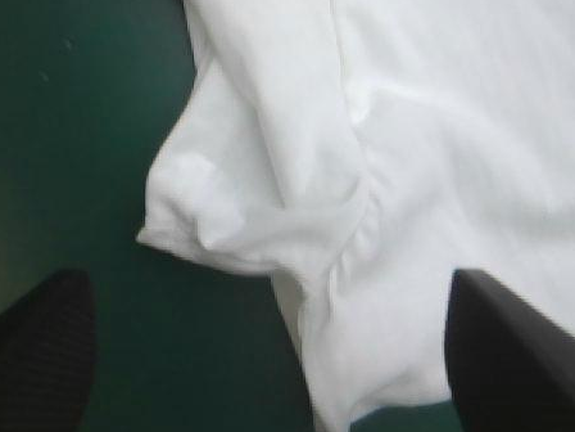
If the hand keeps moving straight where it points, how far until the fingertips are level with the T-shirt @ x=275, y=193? approximately 10.4 cm
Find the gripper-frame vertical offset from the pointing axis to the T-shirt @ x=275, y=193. 2.3 cm down
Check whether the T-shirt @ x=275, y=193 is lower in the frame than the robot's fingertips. no
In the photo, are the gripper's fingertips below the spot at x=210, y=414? no
